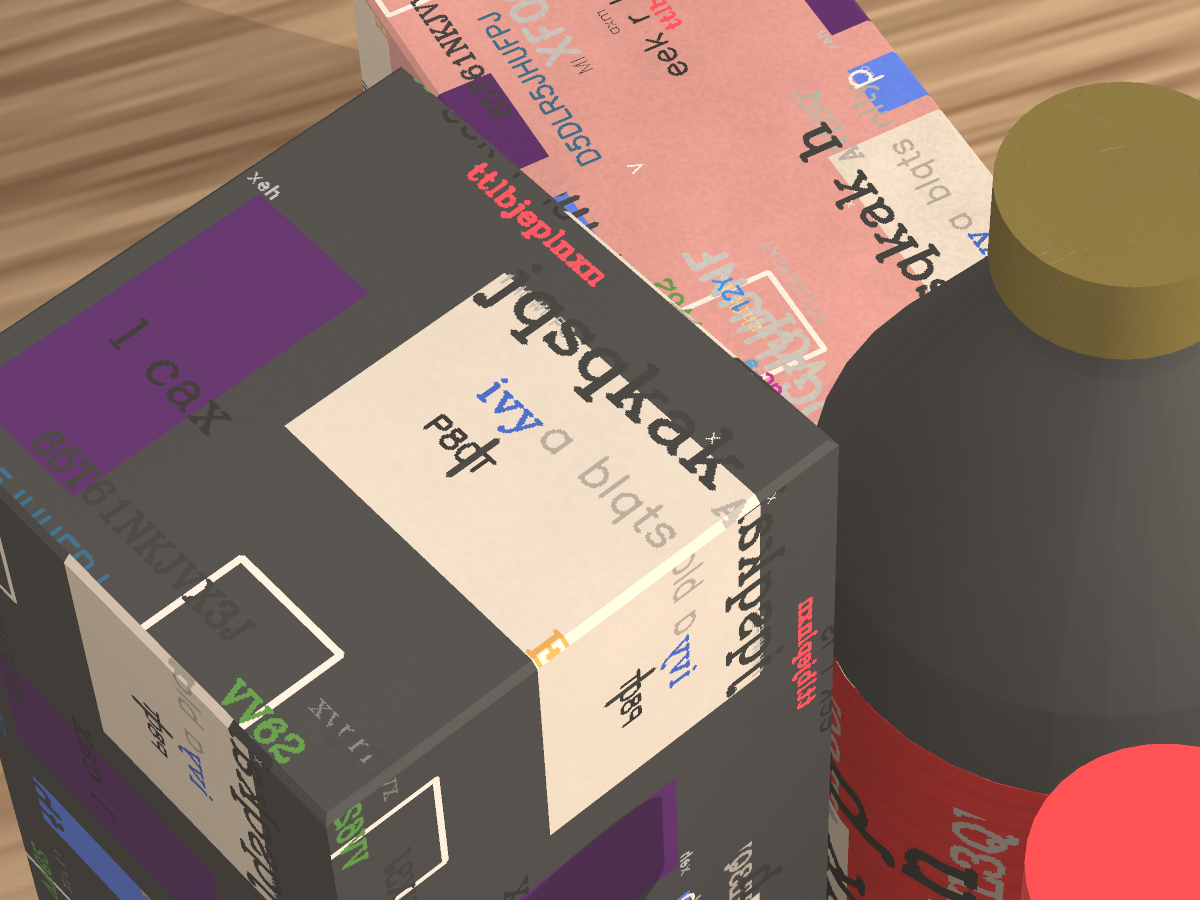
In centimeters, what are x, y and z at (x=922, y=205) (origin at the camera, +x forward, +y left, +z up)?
(60.1, -4.7, 3.5)

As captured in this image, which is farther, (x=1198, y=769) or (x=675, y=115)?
(x=675, y=115)

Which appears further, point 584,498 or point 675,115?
point 675,115

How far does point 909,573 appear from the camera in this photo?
1.618 ft

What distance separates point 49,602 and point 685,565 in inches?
2.66

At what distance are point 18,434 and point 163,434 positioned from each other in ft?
0.049

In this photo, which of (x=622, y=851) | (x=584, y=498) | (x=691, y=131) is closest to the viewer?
(x=584, y=498)

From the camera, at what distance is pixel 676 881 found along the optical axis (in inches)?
18.34

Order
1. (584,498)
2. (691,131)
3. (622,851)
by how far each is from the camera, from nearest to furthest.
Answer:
1. (584,498)
2. (622,851)
3. (691,131)

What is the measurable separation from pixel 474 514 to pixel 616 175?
0.192 metres

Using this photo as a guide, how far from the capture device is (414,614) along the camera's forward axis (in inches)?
16.29

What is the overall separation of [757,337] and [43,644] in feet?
0.554

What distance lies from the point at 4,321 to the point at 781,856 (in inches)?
9.96

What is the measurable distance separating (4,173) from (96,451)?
0.965 ft

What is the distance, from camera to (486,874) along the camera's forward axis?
0.431m

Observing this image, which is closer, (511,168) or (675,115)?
(511,168)

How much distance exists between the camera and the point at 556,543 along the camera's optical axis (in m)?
0.419

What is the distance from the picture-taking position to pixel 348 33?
0.730 metres

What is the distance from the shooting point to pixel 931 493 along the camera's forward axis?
0.489m

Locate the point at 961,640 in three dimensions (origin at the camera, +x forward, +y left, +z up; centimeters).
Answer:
(49.1, -4.3, -2.3)

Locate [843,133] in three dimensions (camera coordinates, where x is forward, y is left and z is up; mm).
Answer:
(610, -36, 46)

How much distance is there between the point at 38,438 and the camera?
0.428 m

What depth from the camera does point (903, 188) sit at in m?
0.603
